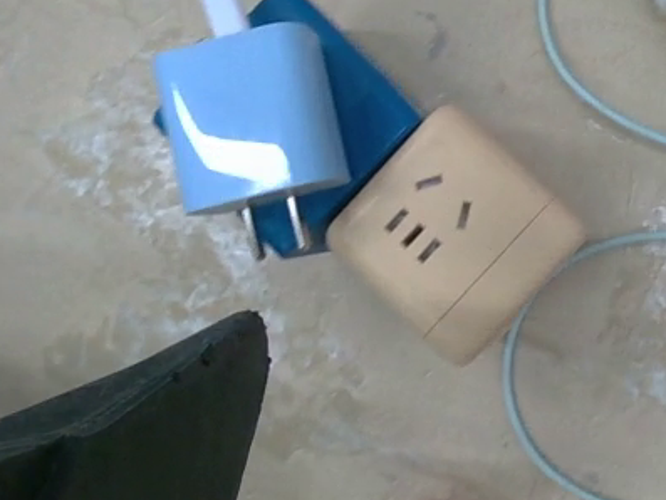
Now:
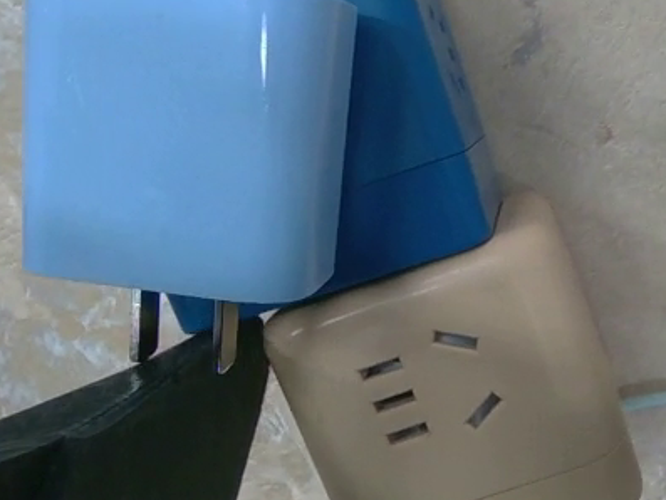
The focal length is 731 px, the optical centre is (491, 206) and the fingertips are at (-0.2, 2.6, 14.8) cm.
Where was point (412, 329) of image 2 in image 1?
[403, 188]
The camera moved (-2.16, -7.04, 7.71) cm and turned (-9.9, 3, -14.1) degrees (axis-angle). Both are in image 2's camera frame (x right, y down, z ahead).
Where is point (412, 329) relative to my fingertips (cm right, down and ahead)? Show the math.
Same point in image 1: (403, 188)
Lens distortion: small
Corrected for the turn = (403, 188) rotated by (9.9, -3, 14.1) degrees = (385, 34)
Disparity in y = 34 - 329 = -295 px
Pixels from centre = 34 - 206 = -172 px
Depth = (focal length × move down - pixels from centre × move ahead) / disparity = (731 × (-7.04) - (-172) × 7.71) / (-295) = (-5146.24 - (-1326.12)) / (-295) = -3820.12 / (-295) = 12.9 cm
Right of the camera = (x - centre x) × depth / focal length = (412 - 491) × 12.9 / 731 = -1.4 cm
Down from the camera = (y - centre y) × depth / focal length = (329 - 206) × 12.9 / 731 = 2.2 cm
Offset = (right, down, depth) - fingertips = (-1.4, 2.2, 12.9) - (-0.2, 2.6, 14.8) = (-1.2, -0.4, -1.9) cm
Between the fingers? maybe
